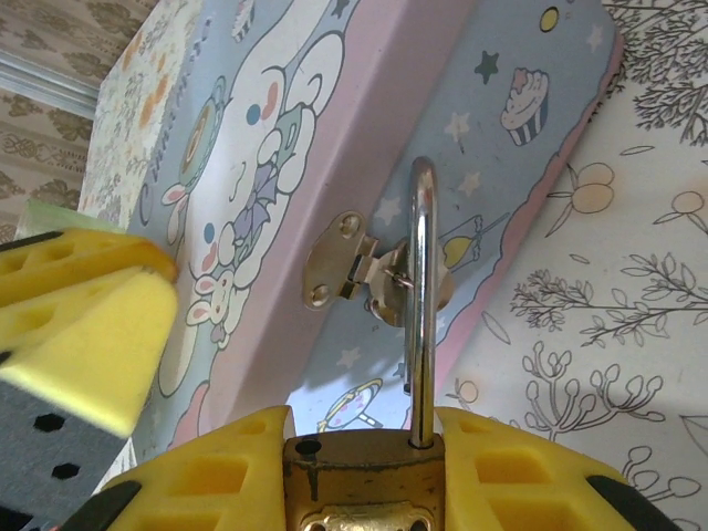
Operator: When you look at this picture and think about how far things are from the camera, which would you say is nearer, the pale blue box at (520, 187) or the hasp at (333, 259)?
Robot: Should be the hasp.
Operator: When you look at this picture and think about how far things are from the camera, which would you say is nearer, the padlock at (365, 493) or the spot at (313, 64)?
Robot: Should be the padlock at (365, 493).
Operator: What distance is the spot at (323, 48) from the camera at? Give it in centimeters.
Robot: Maybe 9.5cm.
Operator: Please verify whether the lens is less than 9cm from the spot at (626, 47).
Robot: nope
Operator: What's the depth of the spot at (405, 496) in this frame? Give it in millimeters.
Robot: Around 71mm.
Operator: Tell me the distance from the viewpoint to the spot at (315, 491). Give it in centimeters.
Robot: 7.0cm, roughly.
